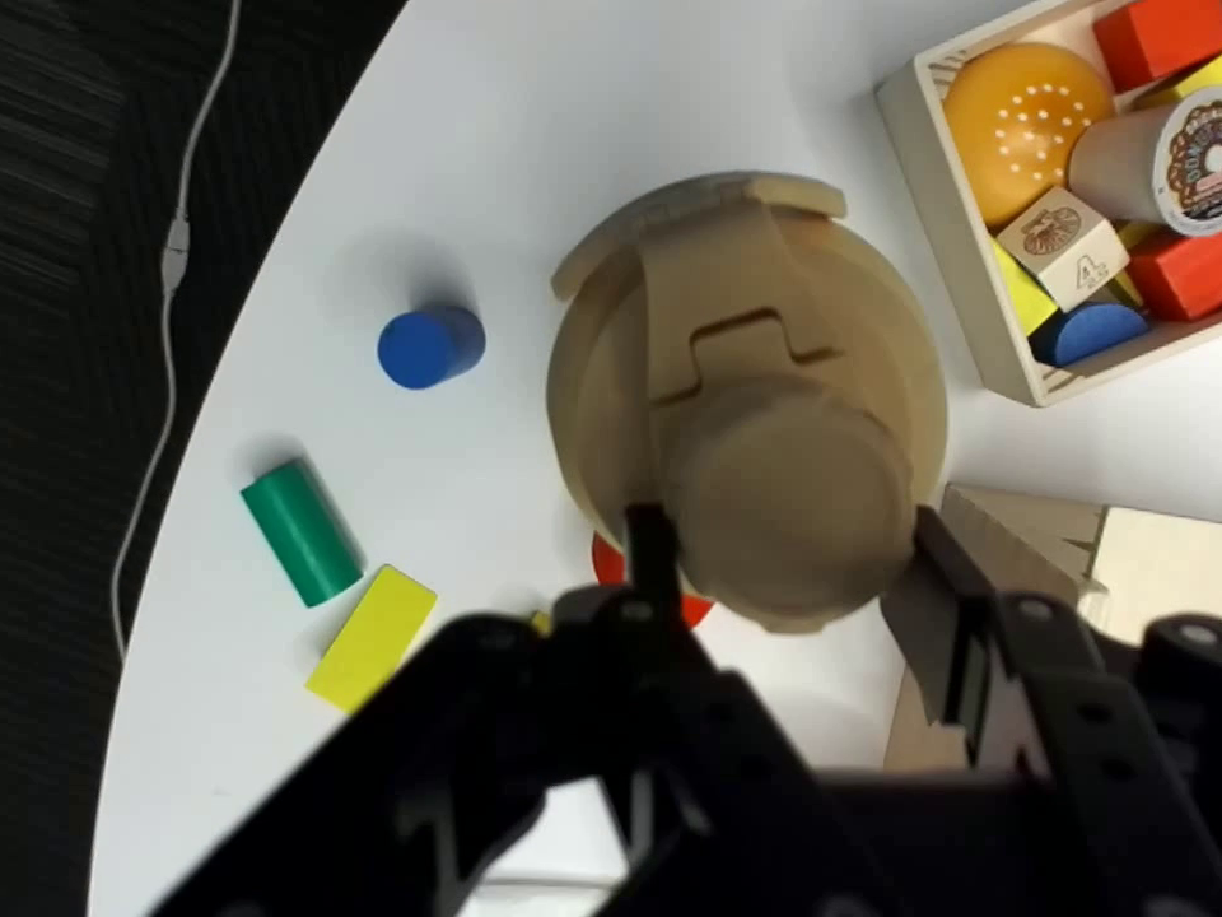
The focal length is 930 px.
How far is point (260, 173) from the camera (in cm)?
117.6
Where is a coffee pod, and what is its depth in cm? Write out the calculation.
Position in the image: (1166, 167)
Opposite edges: (1151, 108), (1192, 235)
Size in pixels = √((1192 - 1151)² + (235 - 108)²) = 133 px
Actual size ≈ 4.7 cm
Depth = focal length · actual size / size in pixels = 930 · 4.7 / 133 = 32.9 cm
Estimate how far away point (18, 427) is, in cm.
127.4
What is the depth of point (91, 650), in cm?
133.0
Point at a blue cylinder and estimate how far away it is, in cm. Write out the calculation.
Position in the image: (430, 341)
Opposite edges: (417, 310), (445, 379)
Size in pixels = √((445 - 417)² + (379 - 310)²) = 74 px
Actual size ≈ 2.8 cm
Depth = focal length · actual size / size in pixels = 930 · 2.8 / 74 = 35.2 cm
